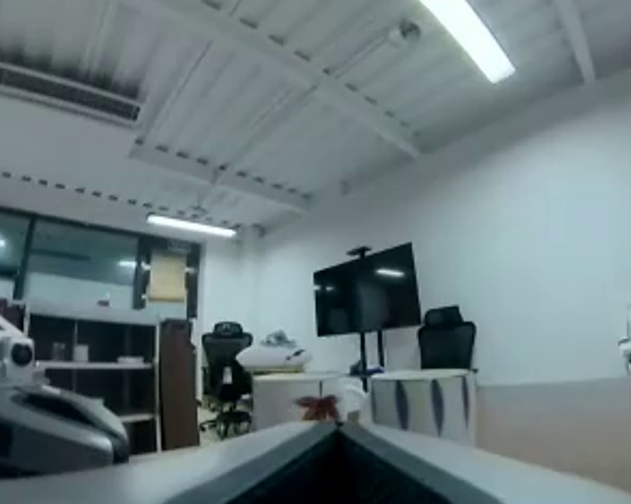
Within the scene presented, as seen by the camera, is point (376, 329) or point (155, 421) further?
point (376, 329)

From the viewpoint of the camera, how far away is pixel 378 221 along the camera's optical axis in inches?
139.02

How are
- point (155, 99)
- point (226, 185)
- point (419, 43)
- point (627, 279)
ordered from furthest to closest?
point (226, 185) → point (155, 99) → point (419, 43) → point (627, 279)

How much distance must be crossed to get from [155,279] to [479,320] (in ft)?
14.274

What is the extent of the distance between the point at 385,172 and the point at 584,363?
2.746 meters

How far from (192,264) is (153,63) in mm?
3214

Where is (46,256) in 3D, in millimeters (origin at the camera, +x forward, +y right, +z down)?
(3894, -3805, 27)

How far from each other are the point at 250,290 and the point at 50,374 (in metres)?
3.538

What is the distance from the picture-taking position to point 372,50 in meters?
2.165

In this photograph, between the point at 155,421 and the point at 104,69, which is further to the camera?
the point at 104,69

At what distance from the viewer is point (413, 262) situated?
2655 millimetres

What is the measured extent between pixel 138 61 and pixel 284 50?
1.173 m

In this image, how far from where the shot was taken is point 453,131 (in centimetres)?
302.9

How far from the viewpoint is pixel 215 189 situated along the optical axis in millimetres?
4212

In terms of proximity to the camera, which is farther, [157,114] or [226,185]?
[226,185]

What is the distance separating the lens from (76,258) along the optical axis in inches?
162.93

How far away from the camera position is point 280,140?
3.323m

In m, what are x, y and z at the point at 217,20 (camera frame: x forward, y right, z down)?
(1.870, -0.665, -1.534)

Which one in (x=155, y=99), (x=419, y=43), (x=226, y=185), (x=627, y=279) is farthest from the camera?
(x=226, y=185)

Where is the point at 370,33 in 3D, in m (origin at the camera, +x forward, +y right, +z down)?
(2.107, 0.377, -1.612)

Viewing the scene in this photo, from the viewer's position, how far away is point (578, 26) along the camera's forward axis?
61.50 inches

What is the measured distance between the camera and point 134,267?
4602 mm

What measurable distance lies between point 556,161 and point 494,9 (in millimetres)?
1294
